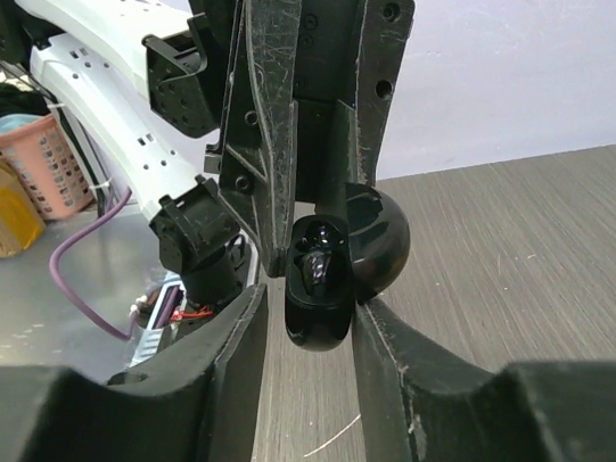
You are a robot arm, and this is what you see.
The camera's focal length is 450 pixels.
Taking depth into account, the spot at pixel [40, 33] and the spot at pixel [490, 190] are twenty-three inches apart.
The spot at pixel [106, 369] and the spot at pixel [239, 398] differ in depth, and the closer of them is the spot at pixel [239, 398].
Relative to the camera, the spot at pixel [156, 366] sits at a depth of three inches.
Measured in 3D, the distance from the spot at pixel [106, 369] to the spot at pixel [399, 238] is eighteen inches.
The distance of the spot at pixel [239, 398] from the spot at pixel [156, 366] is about one inch.
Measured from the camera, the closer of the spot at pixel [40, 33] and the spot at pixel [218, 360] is the spot at pixel [218, 360].
